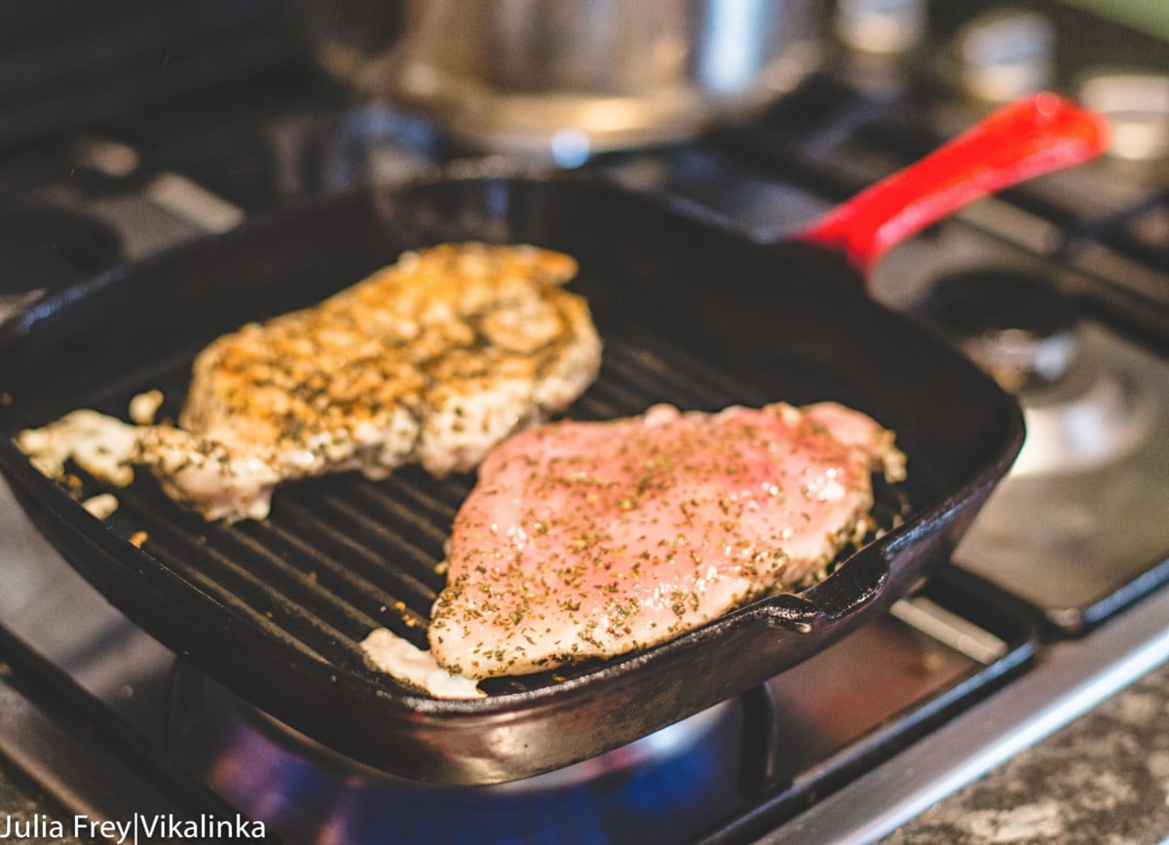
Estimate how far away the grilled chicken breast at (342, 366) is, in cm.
92.6
